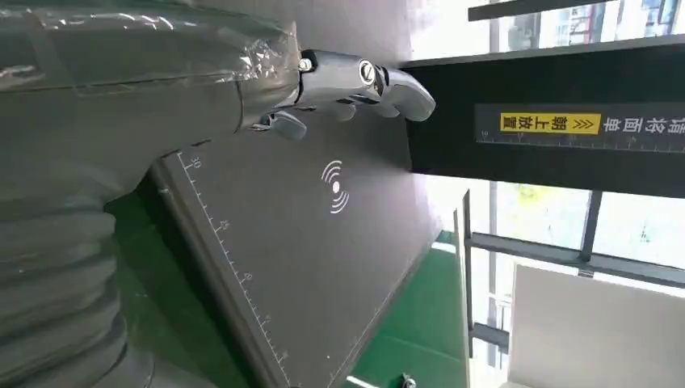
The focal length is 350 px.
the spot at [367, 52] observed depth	30.4 centimeters.
